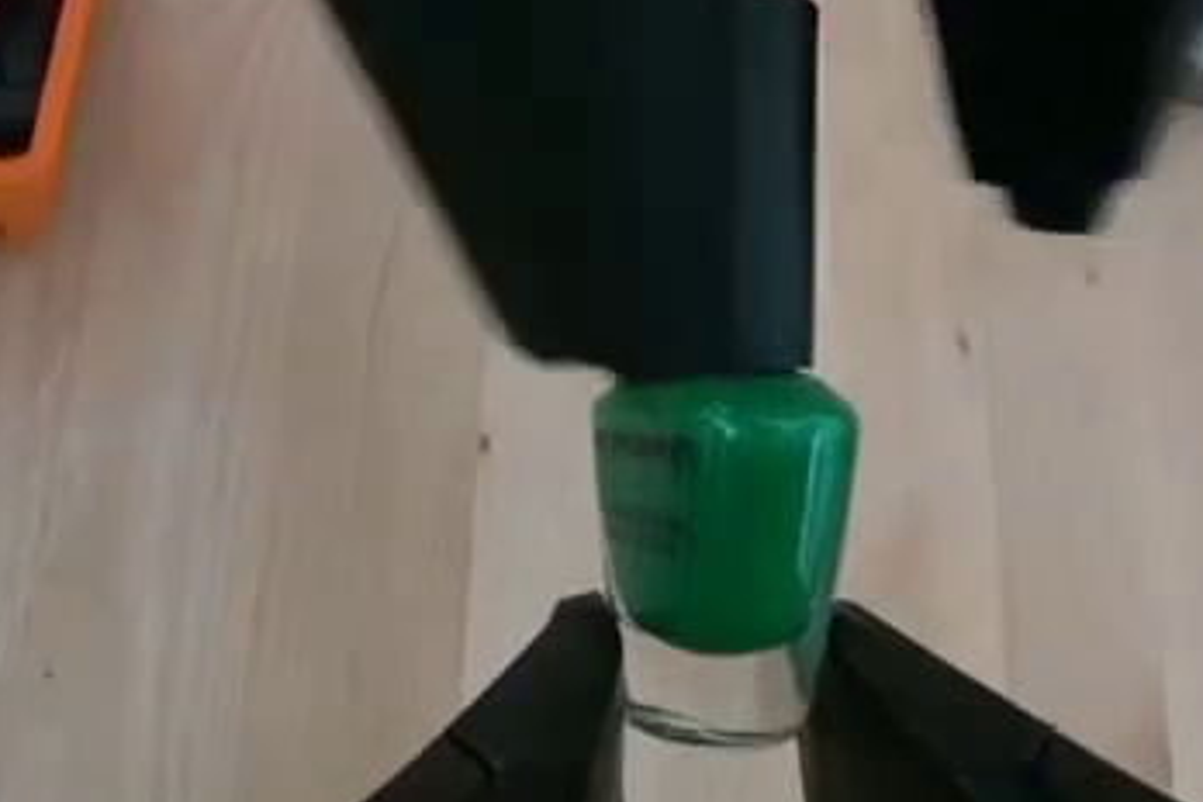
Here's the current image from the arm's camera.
Question: Depth of the green bottle at column 720, row 447 from the viewer?
Answer: 3.2 inches.

Question: I'm about to grab the green bottle at column 720, row 447. How wide is it?
Answer: 0.7 inches.

Question: What's the biggest dimension of the green bottle at column 720, row 447?
Answer: 1.1 inches.

